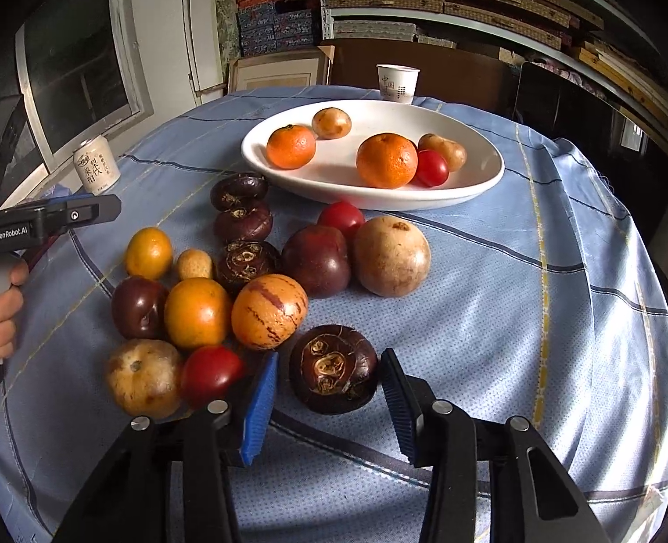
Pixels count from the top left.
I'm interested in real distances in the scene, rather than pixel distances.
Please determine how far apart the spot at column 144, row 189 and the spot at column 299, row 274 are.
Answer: Around 10.8 inches, point to point.
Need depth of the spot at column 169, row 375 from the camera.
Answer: Somewhere near 3.8 inches.
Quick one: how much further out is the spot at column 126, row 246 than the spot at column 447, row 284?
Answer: Roughly 1.5 inches.
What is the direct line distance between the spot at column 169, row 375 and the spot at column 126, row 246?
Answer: My estimate is 6.6 inches.
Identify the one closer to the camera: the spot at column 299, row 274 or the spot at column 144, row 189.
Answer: That would be the spot at column 299, row 274.
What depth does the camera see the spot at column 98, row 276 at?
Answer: The spot at column 98, row 276 sits about 6.8 inches away.
